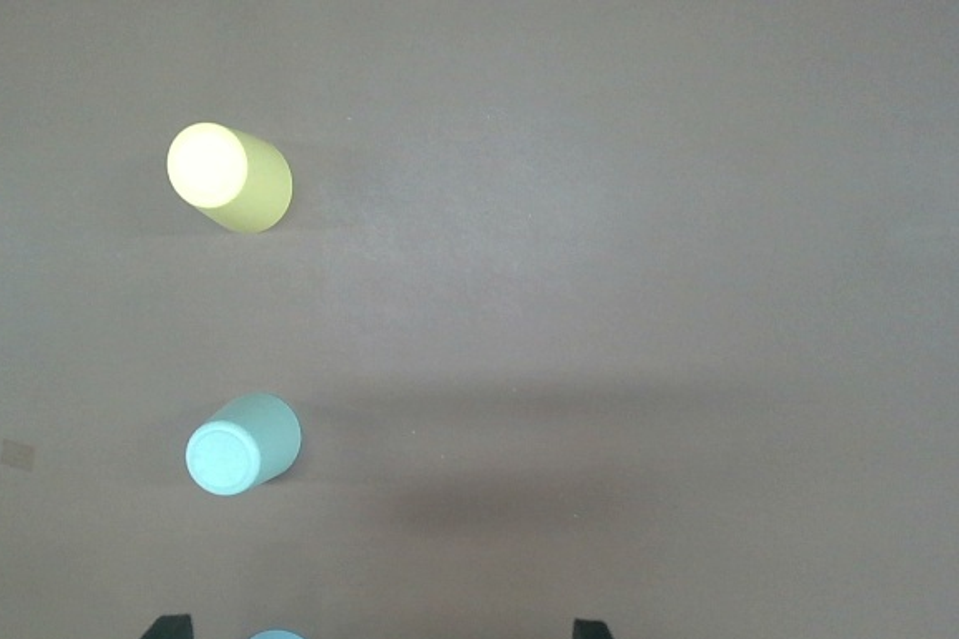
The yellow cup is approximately 2.5 inches in width.
